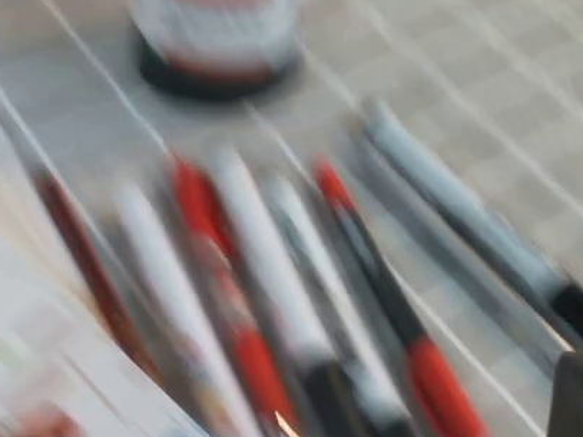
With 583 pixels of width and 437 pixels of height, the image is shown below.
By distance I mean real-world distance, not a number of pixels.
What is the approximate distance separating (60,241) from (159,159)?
0.215ft

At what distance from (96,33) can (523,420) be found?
28.6 cm

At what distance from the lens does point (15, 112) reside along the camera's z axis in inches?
16.29

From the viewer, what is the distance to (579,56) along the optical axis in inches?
18.76

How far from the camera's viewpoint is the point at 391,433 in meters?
0.31

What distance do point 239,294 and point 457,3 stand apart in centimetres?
24.2

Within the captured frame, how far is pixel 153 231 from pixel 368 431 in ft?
0.41

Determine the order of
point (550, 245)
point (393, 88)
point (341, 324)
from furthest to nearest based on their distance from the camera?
point (393, 88)
point (550, 245)
point (341, 324)

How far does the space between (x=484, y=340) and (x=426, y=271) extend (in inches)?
1.59

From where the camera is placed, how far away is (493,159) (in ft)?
1.38

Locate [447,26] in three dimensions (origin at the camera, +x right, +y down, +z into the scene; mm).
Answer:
(86, -106, 484)

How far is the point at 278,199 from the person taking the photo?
1.252ft

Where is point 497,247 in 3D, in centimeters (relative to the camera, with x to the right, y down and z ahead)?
(8.8, 1.2, 37.1)

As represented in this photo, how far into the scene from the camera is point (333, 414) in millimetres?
313

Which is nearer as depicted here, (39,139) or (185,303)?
(185,303)

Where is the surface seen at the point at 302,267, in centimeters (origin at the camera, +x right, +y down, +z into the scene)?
(0.5, 2.0, 35.8)

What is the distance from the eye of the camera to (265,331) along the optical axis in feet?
1.14

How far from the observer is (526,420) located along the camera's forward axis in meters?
0.33

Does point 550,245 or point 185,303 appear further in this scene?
point 550,245

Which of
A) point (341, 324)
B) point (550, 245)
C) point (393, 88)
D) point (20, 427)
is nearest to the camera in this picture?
point (20, 427)

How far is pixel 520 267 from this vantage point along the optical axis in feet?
1.20

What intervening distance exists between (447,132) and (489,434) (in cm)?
16.5

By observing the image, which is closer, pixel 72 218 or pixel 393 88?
pixel 72 218
